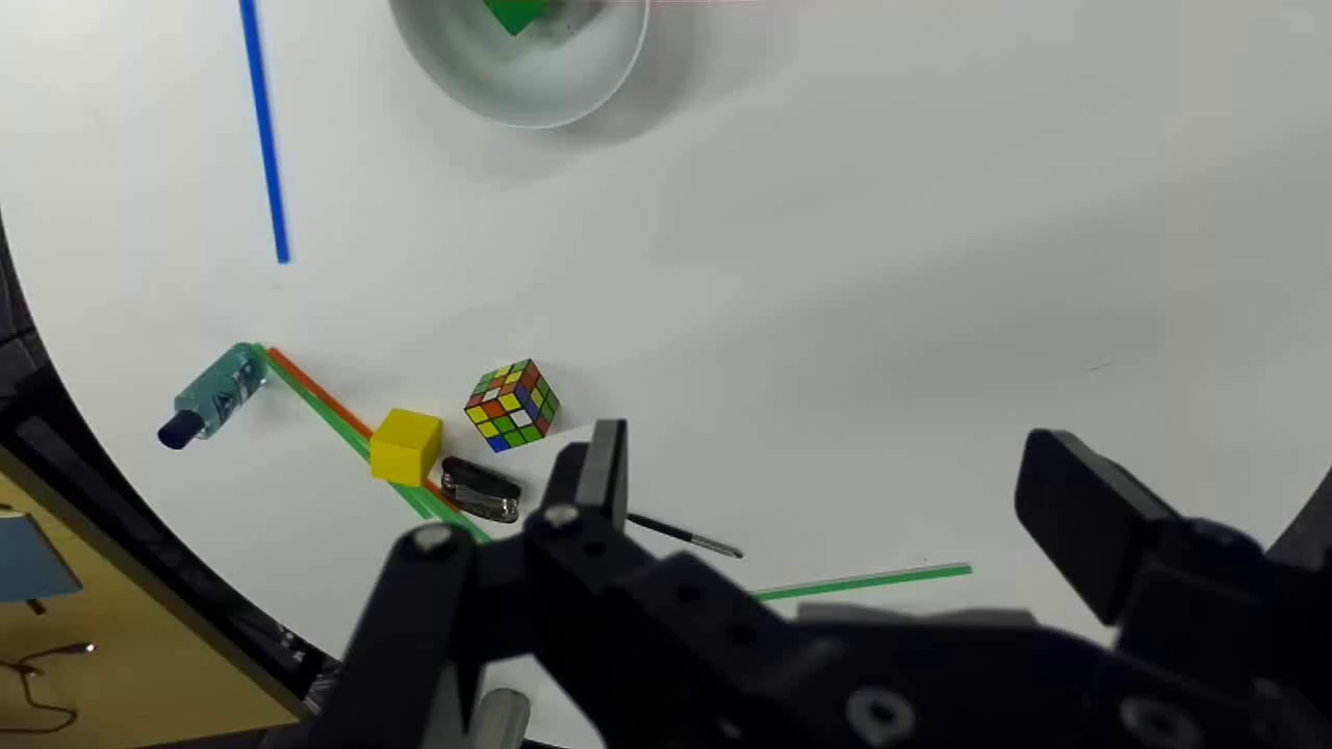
| width of the cube at (511, 409) | 7.5 cm |
| the white bowl at (534, 79) to the cube at (511, 409) dist | 26.9 cm |
| measured depth of the cube at (511, 409) | 61.7 cm |
| camera-to-blue stick distance | 52.1 cm |
| camera depth of the white bowl | 48.8 cm |
